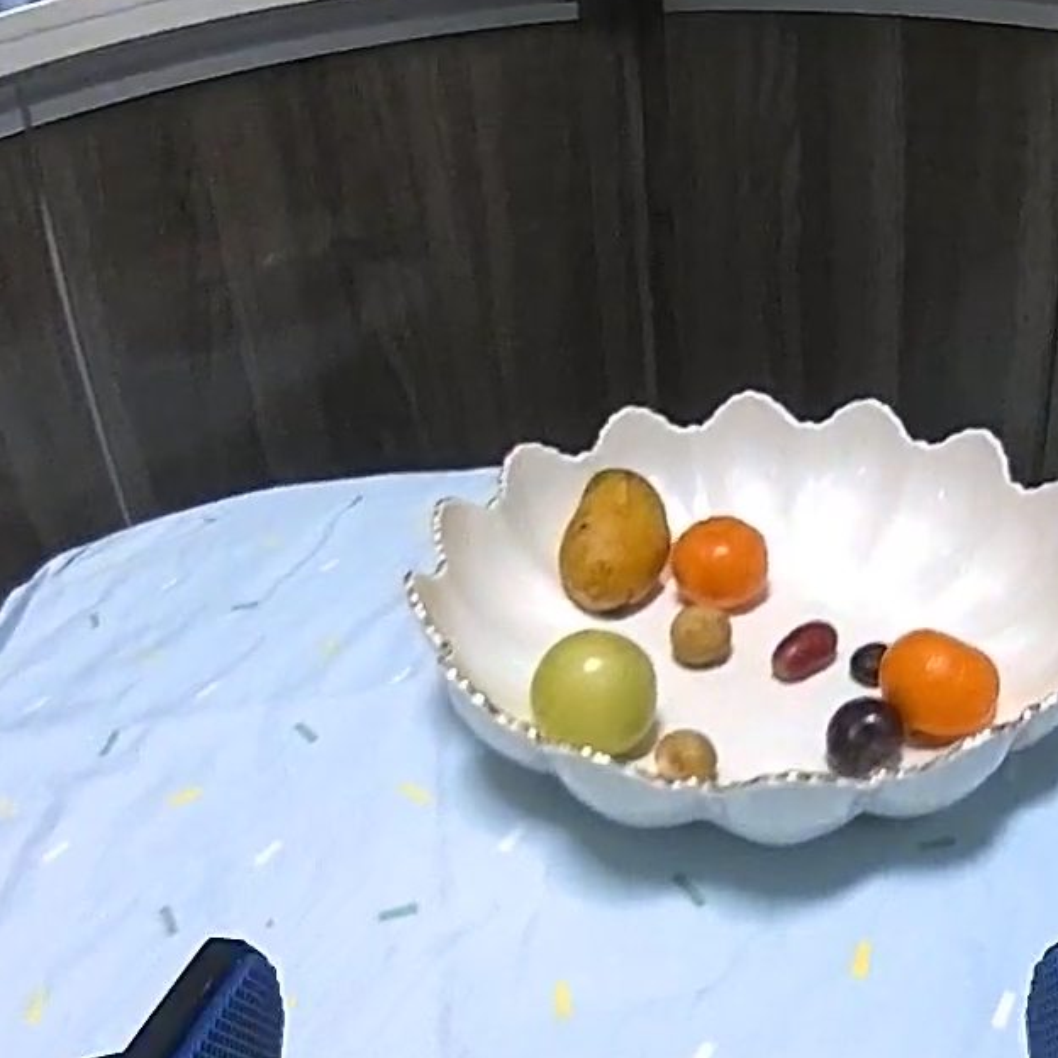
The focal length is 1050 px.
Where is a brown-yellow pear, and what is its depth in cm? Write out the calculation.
Pixel: (612, 545)
Endpoints: (565, 530), (668, 558)
Size in the image = sqrt((668 - 565)^2 + (558 - 530)^2) = 107 px
Physical size ≈ 4.9 cm
Depth = focal length * physical size / size in the image = 1050 * 4.9 / 107 = 48.1 cm
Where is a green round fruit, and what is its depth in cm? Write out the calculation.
Pixel: (594, 689)
Endpoints: (535, 674), (655, 707)
Size in the image = sqrt((655 - 535)^2 + (707 - 674)^2) = 124 px
Physical size ≈ 4.7 cm
Depth = focal length * physical size / size in the image = 1050 * 4.7 / 124 = 39.8 cm
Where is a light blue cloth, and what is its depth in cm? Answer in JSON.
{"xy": [468, 1013], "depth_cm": 31.6}
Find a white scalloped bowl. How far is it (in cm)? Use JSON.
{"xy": [909, 504], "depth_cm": 49.2}
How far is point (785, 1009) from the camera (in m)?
0.310
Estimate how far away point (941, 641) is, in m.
0.380
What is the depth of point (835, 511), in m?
0.509
